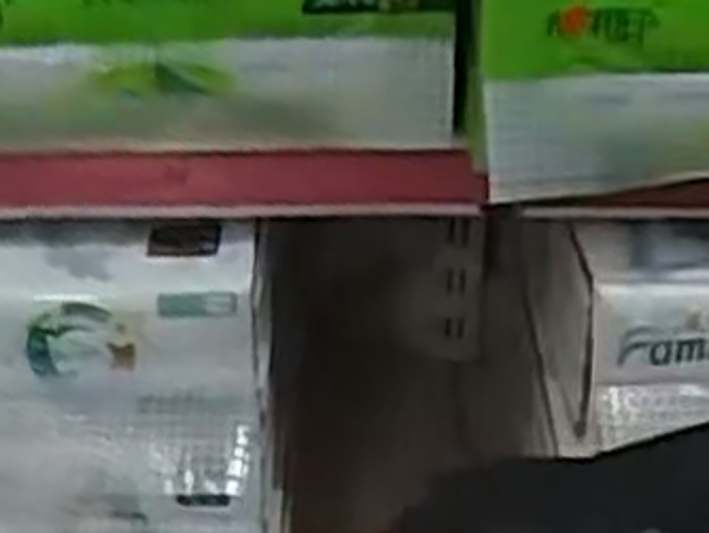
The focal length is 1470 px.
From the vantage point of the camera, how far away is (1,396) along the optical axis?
2.247 feet

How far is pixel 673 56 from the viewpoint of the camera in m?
0.61

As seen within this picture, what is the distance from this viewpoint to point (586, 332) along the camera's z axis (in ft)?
2.27

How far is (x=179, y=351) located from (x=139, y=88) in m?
0.12

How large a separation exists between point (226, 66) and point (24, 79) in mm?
92

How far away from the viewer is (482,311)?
1103mm

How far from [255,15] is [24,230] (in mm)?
158

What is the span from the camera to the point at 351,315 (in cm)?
106.5

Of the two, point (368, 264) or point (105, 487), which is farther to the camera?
point (368, 264)

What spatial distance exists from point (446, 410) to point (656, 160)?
512 millimetres

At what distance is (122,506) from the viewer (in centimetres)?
72.5

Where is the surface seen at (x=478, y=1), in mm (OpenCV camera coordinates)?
(51, -110, 616)

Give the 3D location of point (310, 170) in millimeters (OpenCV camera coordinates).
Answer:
(-20, -44, 683)

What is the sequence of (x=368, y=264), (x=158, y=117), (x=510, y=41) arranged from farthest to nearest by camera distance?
1. (x=368, y=264)
2. (x=158, y=117)
3. (x=510, y=41)

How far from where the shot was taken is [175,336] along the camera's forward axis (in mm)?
678

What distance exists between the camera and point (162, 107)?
2.185 feet

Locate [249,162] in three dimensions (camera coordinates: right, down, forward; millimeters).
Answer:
(-49, -49, 686)

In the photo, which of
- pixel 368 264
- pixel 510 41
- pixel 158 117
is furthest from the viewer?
pixel 368 264

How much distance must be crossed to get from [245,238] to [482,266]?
1.321ft

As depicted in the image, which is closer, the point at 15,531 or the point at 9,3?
the point at 9,3

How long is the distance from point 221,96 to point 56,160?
86 mm

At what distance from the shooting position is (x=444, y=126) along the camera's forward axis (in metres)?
0.69

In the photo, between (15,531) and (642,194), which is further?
(15,531)
